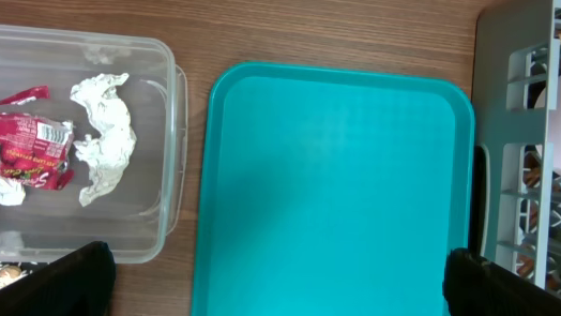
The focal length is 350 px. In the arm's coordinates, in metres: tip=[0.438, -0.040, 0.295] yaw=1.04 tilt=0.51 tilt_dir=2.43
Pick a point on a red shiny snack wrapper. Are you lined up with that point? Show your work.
Red shiny snack wrapper: pixel (18, 143)
Where the gripper would land: (252, 180)
Gap right in the image ≈ -0.237 m
Gap up in the image ≈ 0.036 m
Image right, in the arm's axes = (cos(yaw), sin(yaw)) = (cos(1.04), sin(1.04)) = (0.506, 0.862)
Image up, in the arm's axes = (-sin(yaw), cos(yaw)) = (-0.862, 0.506)
Move = gap right × image right + gap up × image up = -0.237 × (0.506, 0.862) + 0.036 × (-0.862, 0.506) = (-0.151, -0.186) m
Target = tip + move = (0.438, -0.040) + (-0.151, -0.186) = (0.287, -0.226) m
Length of the move = √((-0.151)² + (-0.186)²) = 0.240 m
Lined up (within 0.02 m)? 0.240 ≥ 0.02, so no
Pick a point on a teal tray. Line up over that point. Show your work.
Teal tray: pixel (335, 208)
Where the gripper would land: (252, 180)
Gap right in the image ≈ 0.095 m
Gap up in the image ≈ -0.032 m
Image right, in the arm's axes = (cos(yaw), sin(yaw)) = (cos(1.04), sin(1.04)) = (0.506, 0.862)
Image up, in the arm's axes = (-sin(yaw), cos(yaw)) = (-0.862, 0.506)
Move = gap right × image right + gap up × image up = 0.095 × (0.506, 0.862) + (-0.032) × (-0.862, 0.506) = (0.076, 0.066) m
Target = tip + move = (0.438, -0.040) + (0.076, 0.066) = (0.514, 0.026) m
Length of the move = √(0.076² + 0.066²) = 0.101 m
Lined up before the move (within 0.02 m)? 0.101 ≥ 0.02, so no
